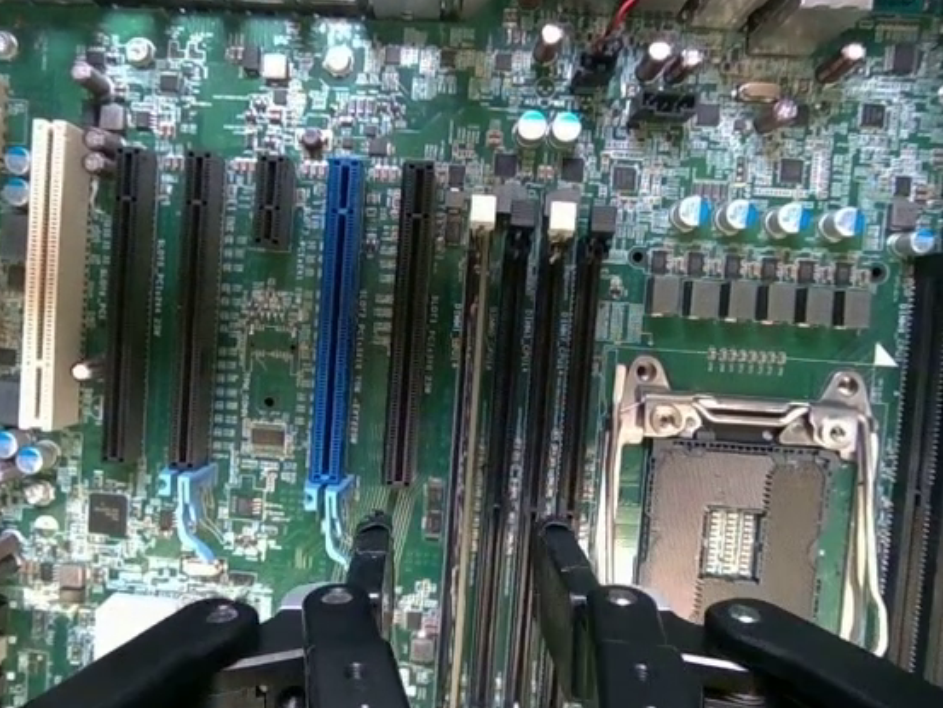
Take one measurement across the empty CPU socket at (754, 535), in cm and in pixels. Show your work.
Actual size ≈ 4.8 cm
Opposite edges: (646, 525), (816, 541)
Apparent size = √((816 - 646)² + (541 - 525)²) = 171 px
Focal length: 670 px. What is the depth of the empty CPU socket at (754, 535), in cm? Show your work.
Distance from the camera = focal length · actual size / apparent size = 670 · 4.8 / 171 = 18.8 cm
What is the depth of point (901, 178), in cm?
18.5
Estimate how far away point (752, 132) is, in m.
0.19
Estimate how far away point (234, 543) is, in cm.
20.0
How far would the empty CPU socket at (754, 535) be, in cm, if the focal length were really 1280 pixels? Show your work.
Distance from the camera = focal length · actual size / apparent size = 1280 · 4.8 / 171 = 35.9 cm
